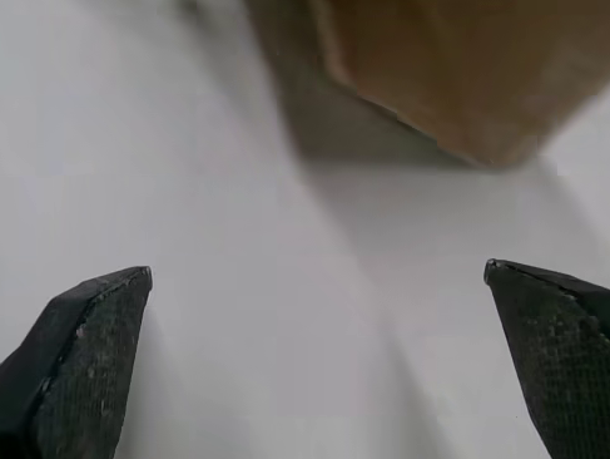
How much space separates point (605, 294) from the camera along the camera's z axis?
0.07 meters

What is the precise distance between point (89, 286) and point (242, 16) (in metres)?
0.14

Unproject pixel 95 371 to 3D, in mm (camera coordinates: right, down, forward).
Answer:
(-32, 22, 73)

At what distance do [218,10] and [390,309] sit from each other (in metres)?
0.12

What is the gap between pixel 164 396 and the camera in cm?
10.4

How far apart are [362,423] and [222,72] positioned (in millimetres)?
119

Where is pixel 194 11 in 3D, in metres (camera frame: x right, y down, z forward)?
(-0.040, -0.079, 0.176)

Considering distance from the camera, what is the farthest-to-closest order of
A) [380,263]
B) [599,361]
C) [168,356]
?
[380,263] → [168,356] → [599,361]

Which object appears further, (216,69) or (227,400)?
(216,69)

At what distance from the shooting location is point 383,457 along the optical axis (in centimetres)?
12.4

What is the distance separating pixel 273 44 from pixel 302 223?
7.6 centimetres

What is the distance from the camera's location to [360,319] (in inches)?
5.59

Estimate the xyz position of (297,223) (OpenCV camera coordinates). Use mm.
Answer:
(-2, -2, 151)

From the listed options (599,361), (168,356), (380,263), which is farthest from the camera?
(380,263)

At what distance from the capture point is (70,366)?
0.07 meters

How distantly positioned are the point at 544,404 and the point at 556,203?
0.14 m

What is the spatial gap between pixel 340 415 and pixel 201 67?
11.8 cm

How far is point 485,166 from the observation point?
0.651ft

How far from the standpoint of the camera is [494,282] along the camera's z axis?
10.1cm

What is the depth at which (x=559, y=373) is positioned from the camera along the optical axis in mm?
81

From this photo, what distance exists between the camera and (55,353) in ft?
0.21

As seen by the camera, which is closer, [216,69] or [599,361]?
[599,361]

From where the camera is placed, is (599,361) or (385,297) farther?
(385,297)
